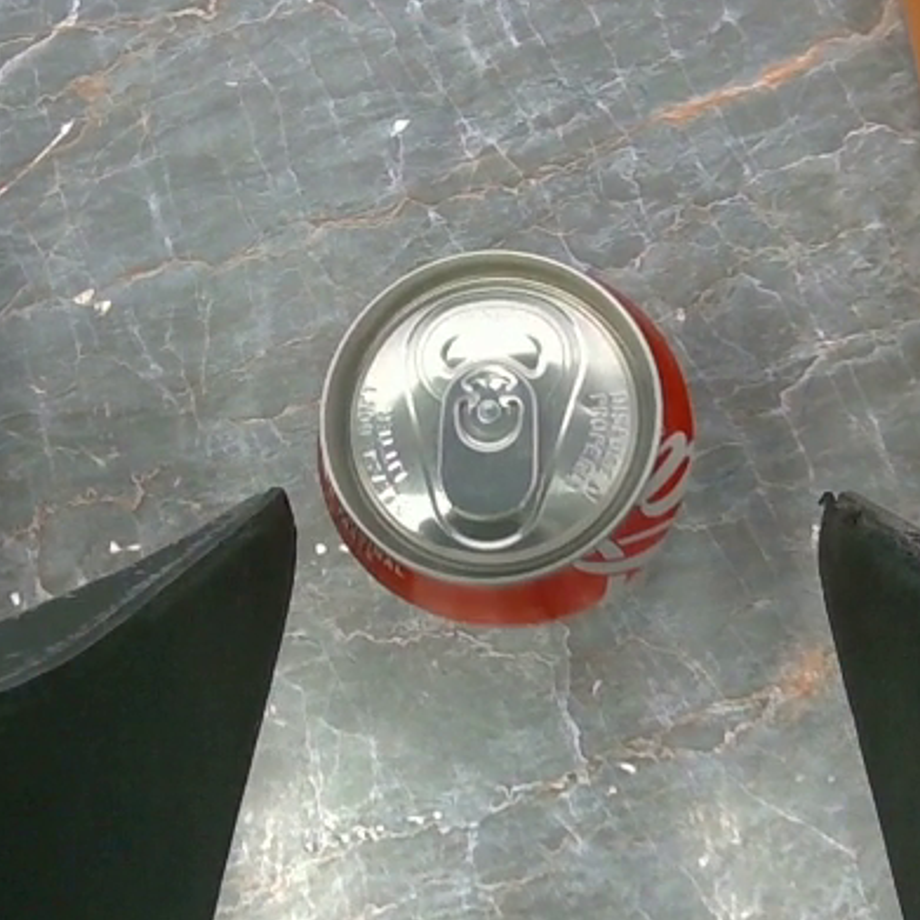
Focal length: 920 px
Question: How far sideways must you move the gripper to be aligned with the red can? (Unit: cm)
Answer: left: 0.7 cm

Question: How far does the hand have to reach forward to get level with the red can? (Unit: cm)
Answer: 0.8 cm

